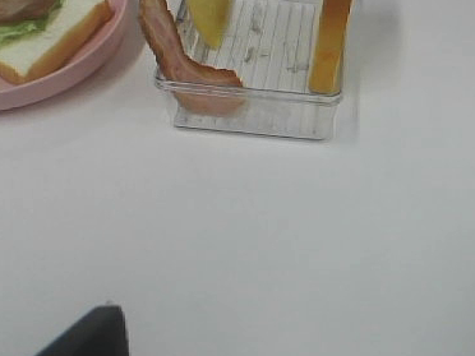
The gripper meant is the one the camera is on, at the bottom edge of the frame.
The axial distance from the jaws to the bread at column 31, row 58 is 38.3 centimeters.
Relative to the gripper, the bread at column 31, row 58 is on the left.
